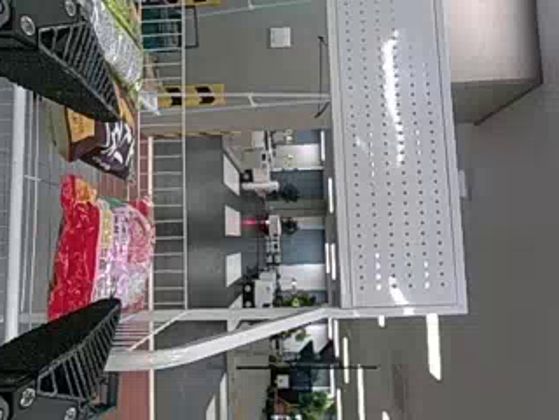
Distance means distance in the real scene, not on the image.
- How much is the distance from the point at 519,154 to the point at 234,83? Tell me briefly.
- Best guess: 1.87 metres.
- How far is the point at 234,83 from me, looking through this camera? Tell me briefly.
- Roughly 2.32 metres.
- The point at 194,53 is how far from the camera? Answer in a sentence.
- It's 2.35 metres away.
- What is the true 3D distance from the point at 261,184 to the point at 448,175? Tell me briefly.
- Best guess: 7.98 metres.
- i need the depth for the point at 519,154
Answer in a sentence.
- The point at 519,154 sits about 2.47 metres away.
- How far is the point at 194,53 to the point at 453,165? Tell me briefly.
- Somewhere around 2.13 metres.
- Quick one: the point at 453,165 nearer the lens than the point at 261,184?
- Yes
- depth from camera for the point at 448,175
Tell me briefly.
- Somewhere near 0.60 metres.
